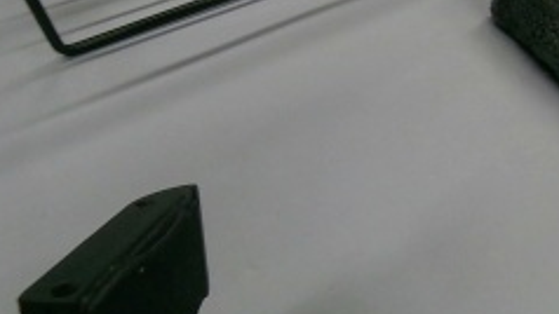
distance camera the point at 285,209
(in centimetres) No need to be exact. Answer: Its depth is about 16 centimetres.
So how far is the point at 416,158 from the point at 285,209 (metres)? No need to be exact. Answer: It's about 0.05 metres.
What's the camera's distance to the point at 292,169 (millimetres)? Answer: Around 171 millimetres.
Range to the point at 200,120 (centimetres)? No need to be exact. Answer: Close to 19 centimetres.
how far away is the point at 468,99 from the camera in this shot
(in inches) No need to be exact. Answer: Depth: 7 inches.
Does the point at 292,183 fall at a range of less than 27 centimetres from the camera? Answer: yes
